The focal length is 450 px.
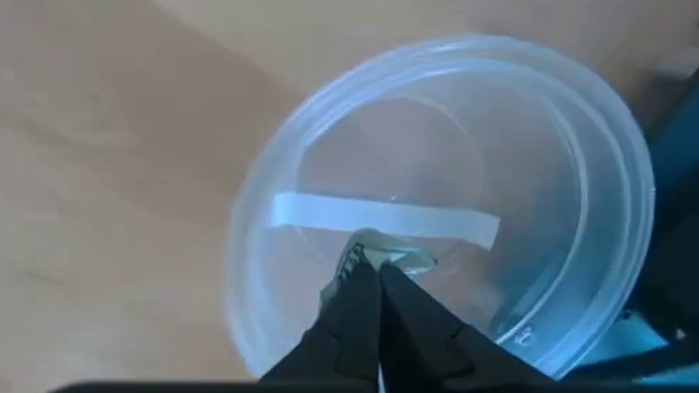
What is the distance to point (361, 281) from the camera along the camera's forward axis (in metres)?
0.087

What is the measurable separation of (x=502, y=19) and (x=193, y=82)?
0.099 m

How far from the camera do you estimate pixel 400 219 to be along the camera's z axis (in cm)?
15.6

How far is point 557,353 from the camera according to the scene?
137 millimetres

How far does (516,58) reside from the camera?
0.462ft

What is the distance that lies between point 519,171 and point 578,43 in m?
0.047

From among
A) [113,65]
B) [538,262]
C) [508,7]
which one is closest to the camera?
[113,65]

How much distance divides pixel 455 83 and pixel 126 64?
9.8 cm

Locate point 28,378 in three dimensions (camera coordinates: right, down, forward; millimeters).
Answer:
(-113, 64, 151)

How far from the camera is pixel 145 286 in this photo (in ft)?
0.498

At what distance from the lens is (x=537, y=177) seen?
16.1 centimetres

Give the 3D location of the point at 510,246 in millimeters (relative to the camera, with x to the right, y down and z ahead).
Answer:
(60, 19, 170)

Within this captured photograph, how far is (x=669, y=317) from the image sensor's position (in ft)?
0.486

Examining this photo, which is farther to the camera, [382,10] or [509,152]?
[509,152]

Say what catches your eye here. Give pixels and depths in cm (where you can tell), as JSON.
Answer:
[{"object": "small green packet", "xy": [378, 250]}, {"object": "white strip", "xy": [383, 217], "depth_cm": 15.4}, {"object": "clear round bin", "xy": [582, 221]}]

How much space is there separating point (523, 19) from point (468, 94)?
0.101 feet

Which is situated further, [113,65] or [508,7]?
[508,7]

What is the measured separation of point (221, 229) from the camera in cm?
15.0
